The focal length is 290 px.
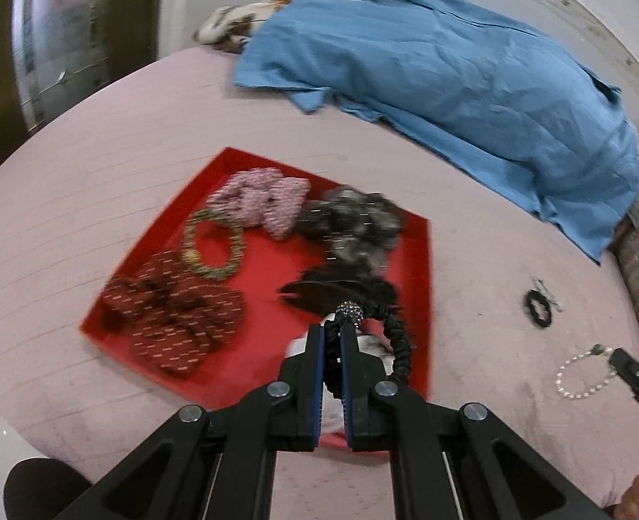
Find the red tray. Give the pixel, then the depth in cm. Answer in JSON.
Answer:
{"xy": [261, 267], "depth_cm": 23.9}

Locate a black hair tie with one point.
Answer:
(393,346)

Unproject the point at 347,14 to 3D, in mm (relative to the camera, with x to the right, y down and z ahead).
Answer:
(55, -553, 469)

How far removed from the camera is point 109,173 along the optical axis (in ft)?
0.870

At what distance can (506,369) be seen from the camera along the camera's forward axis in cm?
23.7

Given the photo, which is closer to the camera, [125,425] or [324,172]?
[125,425]

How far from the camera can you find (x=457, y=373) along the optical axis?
224 millimetres

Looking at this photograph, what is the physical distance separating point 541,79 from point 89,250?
75.0 centimetres

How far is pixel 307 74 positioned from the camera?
1.527 feet

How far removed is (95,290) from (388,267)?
270 mm

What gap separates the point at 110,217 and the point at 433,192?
1.353ft

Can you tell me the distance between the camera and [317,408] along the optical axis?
0.075 metres

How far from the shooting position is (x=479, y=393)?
0.703 ft

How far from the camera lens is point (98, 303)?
0.487 ft

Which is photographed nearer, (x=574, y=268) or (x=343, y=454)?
(x=343, y=454)

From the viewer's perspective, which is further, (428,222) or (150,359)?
(428,222)

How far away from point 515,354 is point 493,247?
0.160m

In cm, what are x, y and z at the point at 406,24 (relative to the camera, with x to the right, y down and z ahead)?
(18.1, -51.1, 44.4)

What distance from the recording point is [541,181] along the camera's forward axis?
0.463 metres
